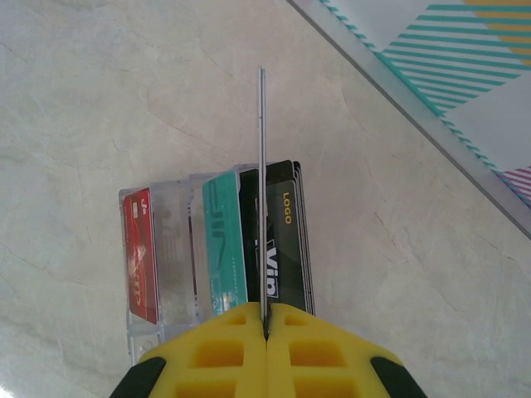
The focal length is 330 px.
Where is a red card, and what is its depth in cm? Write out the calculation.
Location: (143, 303)
Edge pixels: (135, 192), (144, 318)
Apparent size = sqrt((144 - 135)^2 + (318 - 192)^2) = 126 px
Actual size: about 8.2 cm
Distance from the camera = focal length * actual size / apparent size = 330 * 8.2 / 126 = 21.5 cm
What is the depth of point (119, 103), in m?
0.258
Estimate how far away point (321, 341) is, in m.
0.069
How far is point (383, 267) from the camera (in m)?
0.289
